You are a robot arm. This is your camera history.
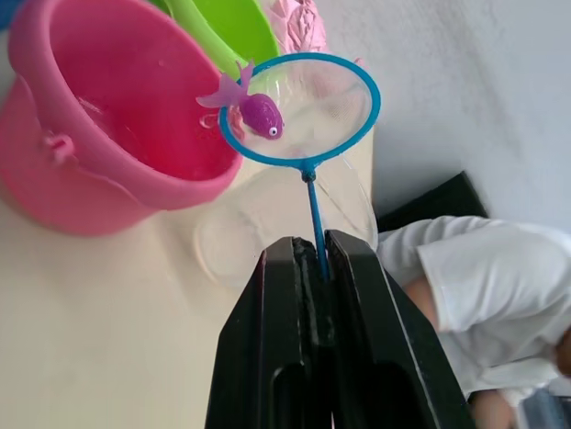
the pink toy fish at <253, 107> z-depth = 17 cm
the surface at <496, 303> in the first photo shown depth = 73 cm
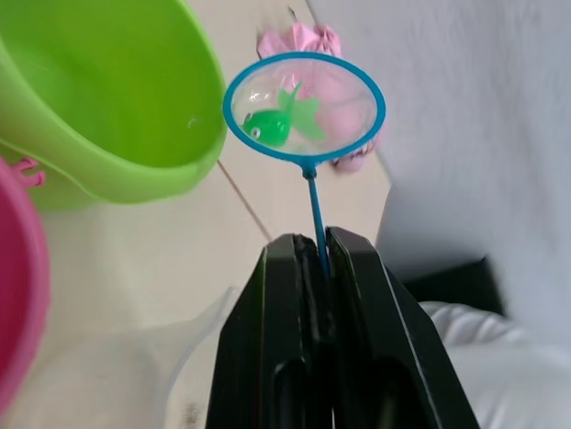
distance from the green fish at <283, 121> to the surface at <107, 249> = 14 cm
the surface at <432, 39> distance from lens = 60 cm
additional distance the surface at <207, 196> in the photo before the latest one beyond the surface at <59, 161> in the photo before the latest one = 4 cm
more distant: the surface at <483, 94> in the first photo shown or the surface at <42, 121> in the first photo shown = The surface at <483, 94> in the first photo shown
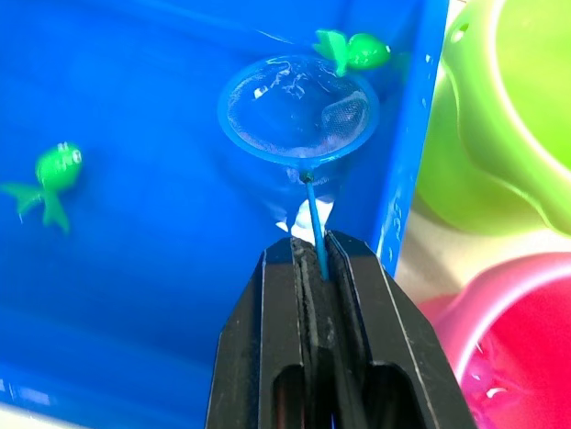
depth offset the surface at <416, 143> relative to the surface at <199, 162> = -6 cm
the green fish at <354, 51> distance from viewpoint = 17 cm
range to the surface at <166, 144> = 19 cm
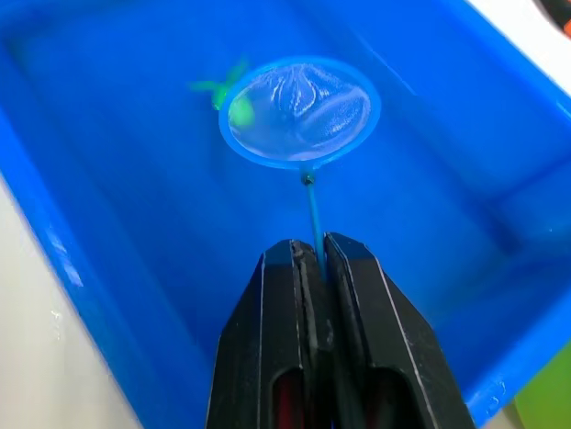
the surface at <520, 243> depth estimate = 19 cm
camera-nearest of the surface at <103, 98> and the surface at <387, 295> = The surface at <387, 295>
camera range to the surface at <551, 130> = 15 cm
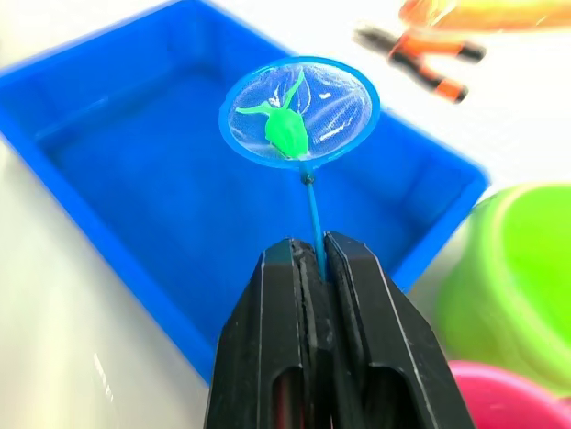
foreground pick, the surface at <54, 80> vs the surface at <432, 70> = The surface at <54, 80>
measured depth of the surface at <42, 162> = 22 cm
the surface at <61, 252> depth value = 25 cm
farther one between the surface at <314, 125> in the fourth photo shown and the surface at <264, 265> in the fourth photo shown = The surface at <314, 125> in the fourth photo shown
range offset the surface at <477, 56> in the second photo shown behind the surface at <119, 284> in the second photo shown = 36 cm
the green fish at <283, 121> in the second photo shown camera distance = 17 cm
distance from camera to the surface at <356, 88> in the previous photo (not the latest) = 17 cm
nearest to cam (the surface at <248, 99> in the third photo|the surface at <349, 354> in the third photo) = The surface at <349, 354> in the third photo
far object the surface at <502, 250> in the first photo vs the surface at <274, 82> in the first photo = The surface at <502, 250> in the first photo
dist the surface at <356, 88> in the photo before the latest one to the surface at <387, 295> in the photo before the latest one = 13 cm
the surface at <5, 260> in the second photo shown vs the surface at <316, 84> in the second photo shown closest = The surface at <5, 260> in the second photo shown
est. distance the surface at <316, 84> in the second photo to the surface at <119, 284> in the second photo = 17 cm
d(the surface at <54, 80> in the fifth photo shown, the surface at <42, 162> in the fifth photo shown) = 9 cm
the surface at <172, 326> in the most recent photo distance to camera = 16 cm
